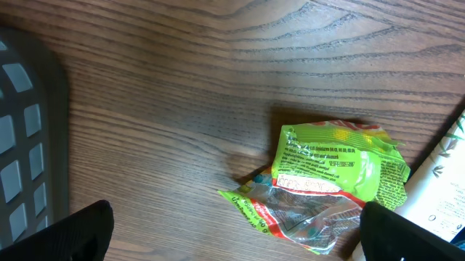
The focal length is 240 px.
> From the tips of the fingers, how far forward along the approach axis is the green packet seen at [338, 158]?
66 mm
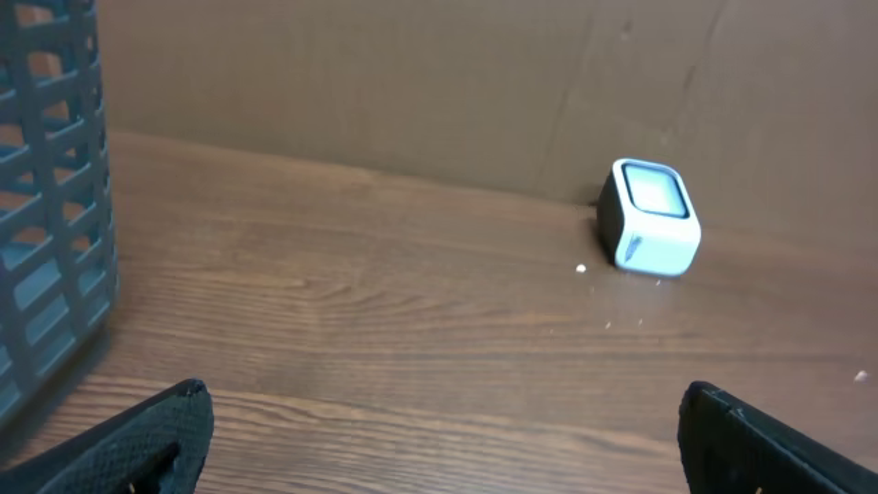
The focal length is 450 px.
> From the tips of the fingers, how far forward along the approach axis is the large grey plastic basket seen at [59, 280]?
119 mm
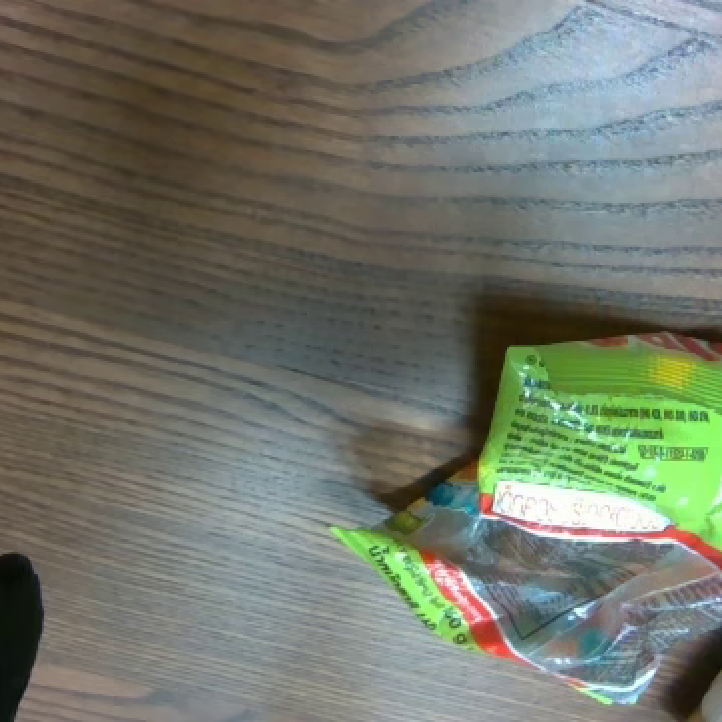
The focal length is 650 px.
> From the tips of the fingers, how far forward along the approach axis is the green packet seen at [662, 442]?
66 mm
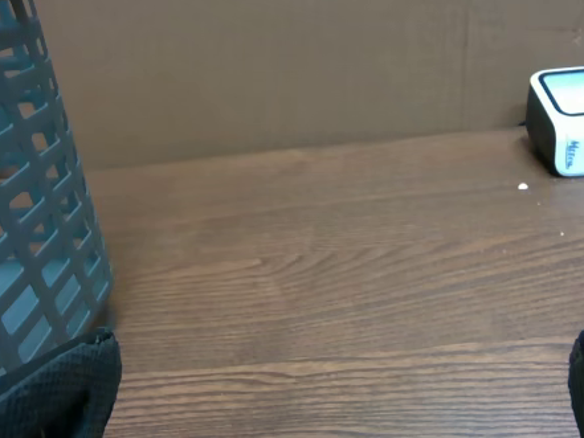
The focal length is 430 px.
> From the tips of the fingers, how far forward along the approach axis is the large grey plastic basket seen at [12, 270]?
123 mm
